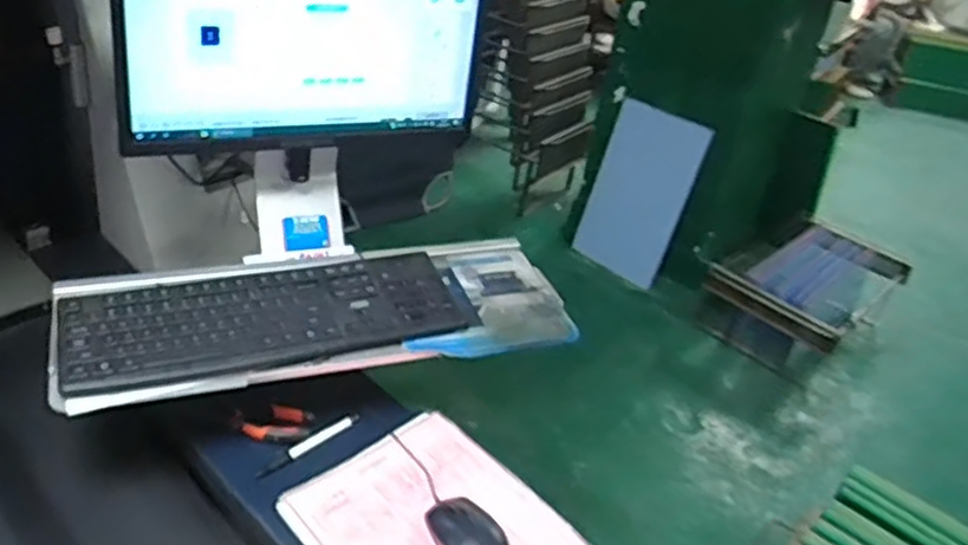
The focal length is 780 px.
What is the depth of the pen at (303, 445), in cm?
88.3
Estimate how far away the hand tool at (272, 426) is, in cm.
89.1
